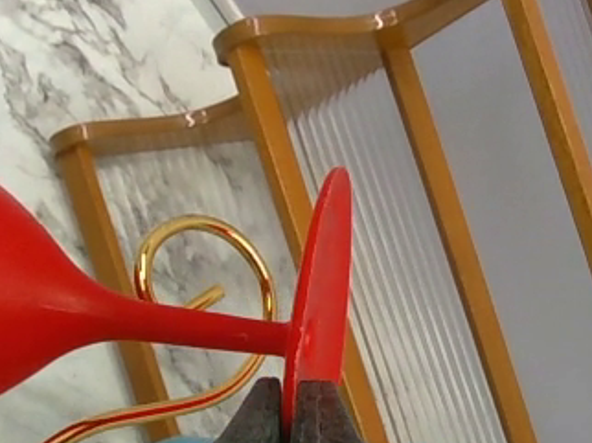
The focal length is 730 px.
Input: How much distance separates the camera from the spot at (409,74)? Tell me briefly.
Output: About 475 millimeters.
Input: Range to the spot at (438,19)? Tell me briefly.
Output: Estimated at 441 millimeters.
Input: Estimate the camera's range to the spot at (306,285). Tell me briefly.
Output: Looks like 148 millimeters.
Input: Calculate the distance from the spot at (399,184) to the spot at (409,74). Tell me briefly.
Output: approx 74 millimeters
Input: Next: the spot at (399,184) or the spot at (557,118), which is closer to the camera? Tell me briefly.
Output: Looks like the spot at (557,118).
Input: From the spot at (306,285), how far is the spot at (464,254)? Tell me briefly.
Output: Just about 331 millimeters.
Input: Tell me how far into the scene the spot at (464,254) sits, measured from the camera. Answer in a sentence.
Output: Its depth is about 461 millimeters.
Input: Camera-to-spot at (442,52) range? Tell me briefly.
Output: Depth: 513 millimeters.
